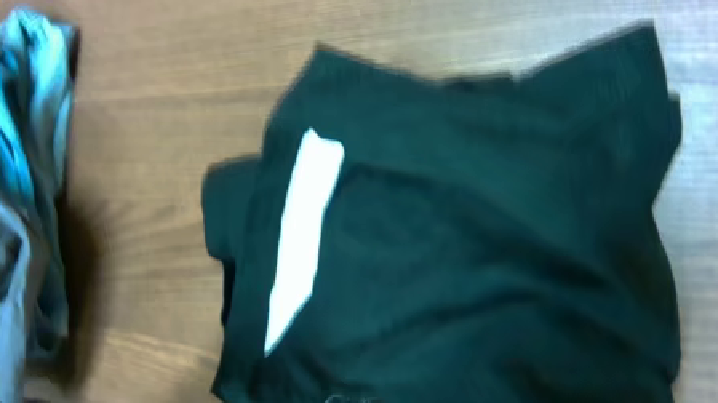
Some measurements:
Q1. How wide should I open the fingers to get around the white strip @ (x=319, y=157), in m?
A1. 0.028

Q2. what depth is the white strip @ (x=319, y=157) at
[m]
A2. 0.334

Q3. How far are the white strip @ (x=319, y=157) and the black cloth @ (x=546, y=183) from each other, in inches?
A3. 5.5

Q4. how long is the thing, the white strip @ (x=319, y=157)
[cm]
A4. 14.1

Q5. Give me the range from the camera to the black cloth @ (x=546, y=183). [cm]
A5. 28.4

